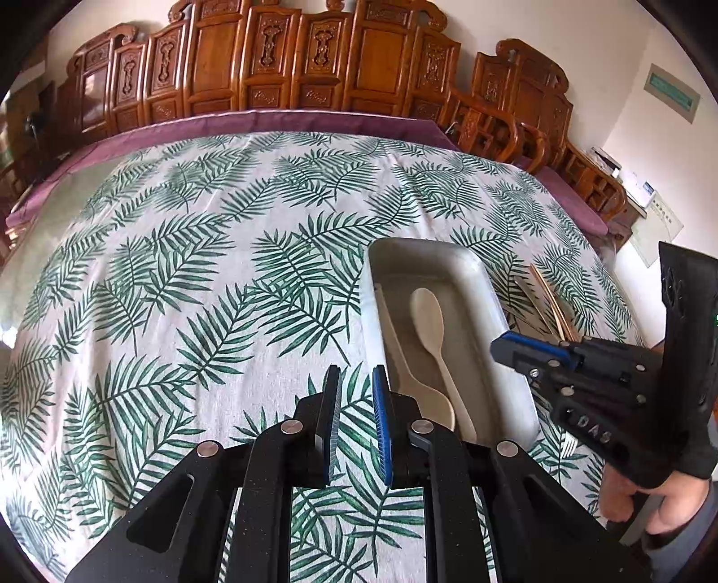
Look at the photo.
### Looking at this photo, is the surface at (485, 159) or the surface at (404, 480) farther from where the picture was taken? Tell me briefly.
Farther: the surface at (485, 159)

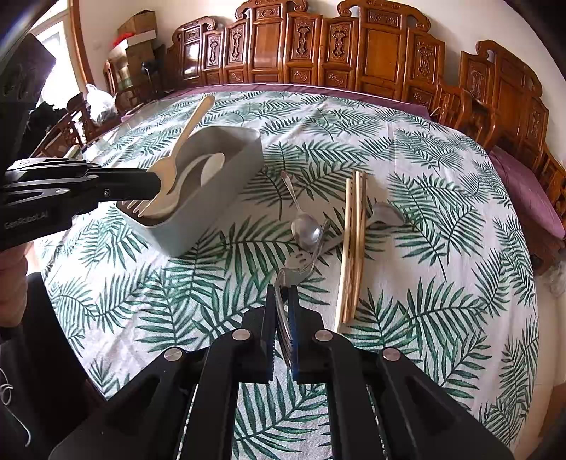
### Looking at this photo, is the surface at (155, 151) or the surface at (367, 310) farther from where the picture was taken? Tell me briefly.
Farther: the surface at (155, 151)

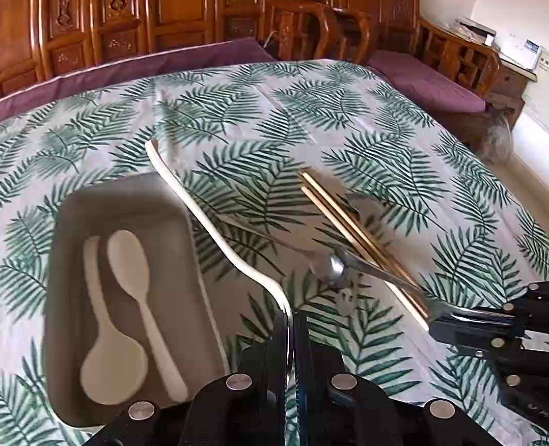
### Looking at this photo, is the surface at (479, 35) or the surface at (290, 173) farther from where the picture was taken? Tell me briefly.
Farther: the surface at (479, 35)

